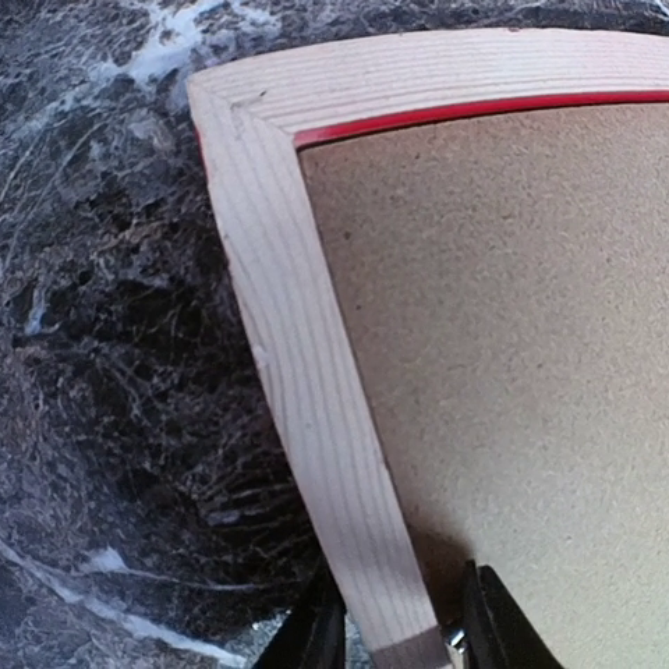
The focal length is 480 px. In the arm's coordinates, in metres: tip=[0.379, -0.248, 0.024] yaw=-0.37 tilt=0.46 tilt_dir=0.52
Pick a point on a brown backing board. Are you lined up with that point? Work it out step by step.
Brown backing board: at (594, 303)
Going straight down, the gripper lands at: (403, 589)
Offset right in the picture ≈ 0.045 m
Offset up in the picture ≈ 0.060 m
Picture right, in the arm's axes = (cos(yaw), sin(yaw)) = (cos(-0.37), sin(-0.37)) = (0.932, -0.362)
Picture up, in the arm's axes = (-sin(yaw), cos(yaw)) = (0.362, 0.932)
Move = offset right · picture right + offset up · picture up = 0.045 · (0.932, -0.362) + 0.060 · (0.362, 0.932) = (0.064, 0.040) m
Goal = tip + move = (0.379, -0.248) + (0.064, 0.040) = (0.443, -0.208) m
Length of the move = √(0.064² + 0.040²) = 0.075 m
Lined up (within 0.02 m)? 0.075 ≥ 0.02, so no
